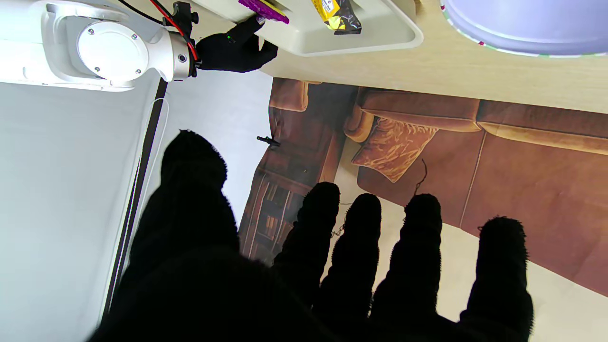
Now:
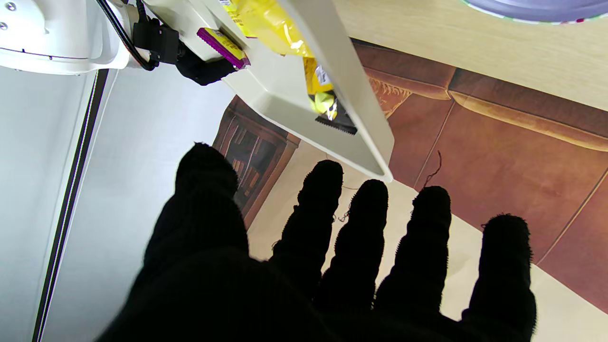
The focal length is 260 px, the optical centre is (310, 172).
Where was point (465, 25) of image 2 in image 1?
[486, 62]
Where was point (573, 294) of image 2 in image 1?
out of view
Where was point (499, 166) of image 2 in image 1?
[553, 193]
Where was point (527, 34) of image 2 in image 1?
[556, 61]
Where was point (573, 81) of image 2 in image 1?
out of view
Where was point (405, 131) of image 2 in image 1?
[438, 169]
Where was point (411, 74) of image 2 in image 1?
[434, 111]
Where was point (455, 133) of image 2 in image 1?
[494, 164]
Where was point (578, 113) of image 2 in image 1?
out of view
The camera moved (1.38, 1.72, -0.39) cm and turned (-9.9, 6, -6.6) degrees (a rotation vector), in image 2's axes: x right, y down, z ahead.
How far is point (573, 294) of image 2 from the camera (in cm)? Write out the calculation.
Match in image 1: out of view, so can't triangulate
Depth by eye ≈ 51.6 cm
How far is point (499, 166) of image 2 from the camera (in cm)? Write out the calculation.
Match in image 1: (553, 193)
Lens distortion: small
Corrected for the turn = (553, 193) rotated by (9.9, -6, 6.6) degrees = (504, 172)
Parallax in y = 172 - 166 = 6 px, too small to triangulate
Depth by eye ≈ 63.3 cm
